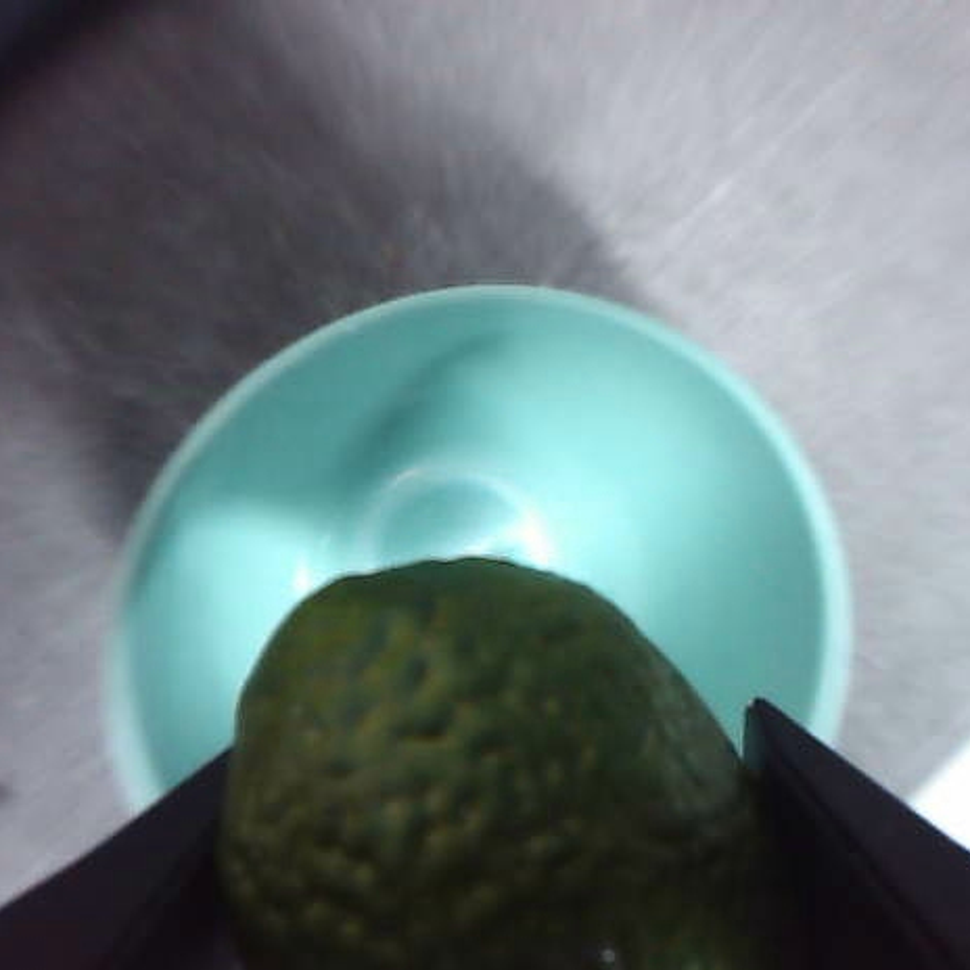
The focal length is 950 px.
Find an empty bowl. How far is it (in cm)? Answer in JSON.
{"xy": [492, 504], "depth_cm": 20.9}
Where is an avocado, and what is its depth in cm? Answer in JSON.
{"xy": [483, 805], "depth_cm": 7.4}
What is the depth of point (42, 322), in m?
0.193
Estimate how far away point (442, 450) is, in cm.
20.5
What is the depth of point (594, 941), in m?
0.072
